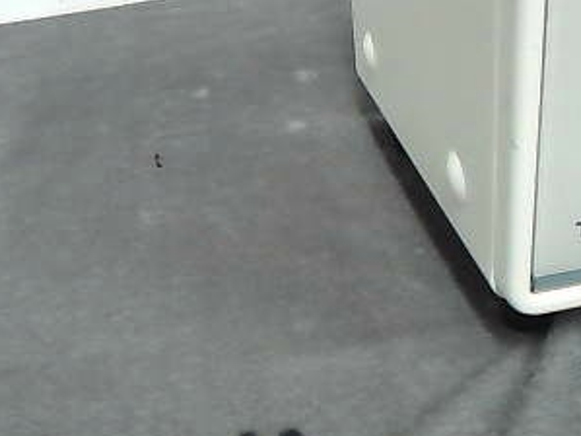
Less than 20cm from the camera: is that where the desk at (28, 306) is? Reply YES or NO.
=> NO.
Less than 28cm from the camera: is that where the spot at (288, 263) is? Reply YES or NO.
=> NO.
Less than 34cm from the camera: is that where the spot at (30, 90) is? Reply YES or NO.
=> NO.
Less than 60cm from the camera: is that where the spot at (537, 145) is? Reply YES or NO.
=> YES.
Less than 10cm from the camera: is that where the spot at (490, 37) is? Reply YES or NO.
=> NO.
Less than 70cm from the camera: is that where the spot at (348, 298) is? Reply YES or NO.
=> YES.
